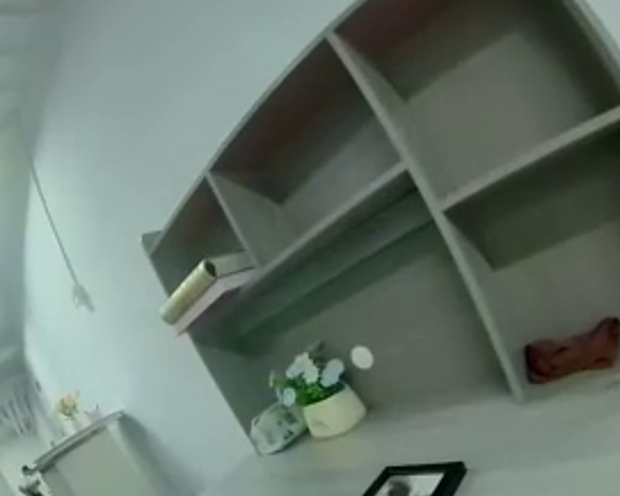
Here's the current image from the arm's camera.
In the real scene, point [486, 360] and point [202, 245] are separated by 27.1 inches, point to point.
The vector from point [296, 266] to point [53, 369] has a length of 121.8 inches.
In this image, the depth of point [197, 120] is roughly 34.3 inches.
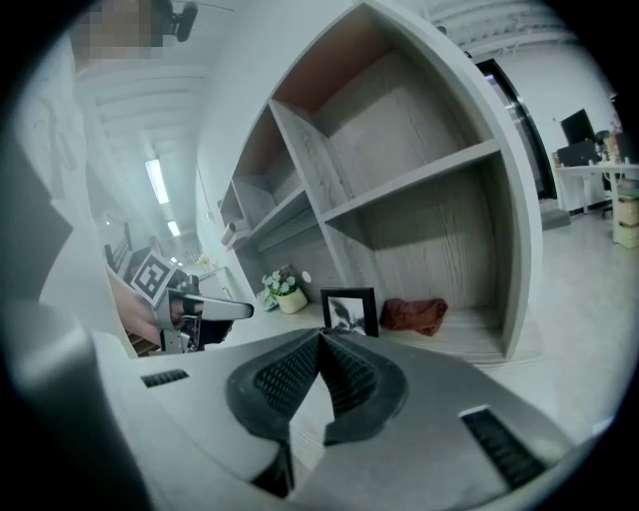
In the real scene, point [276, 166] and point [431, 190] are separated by 18.4 inches, point to point.
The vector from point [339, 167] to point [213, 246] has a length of 95.8 inches.
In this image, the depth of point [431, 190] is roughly 8.8 inches.
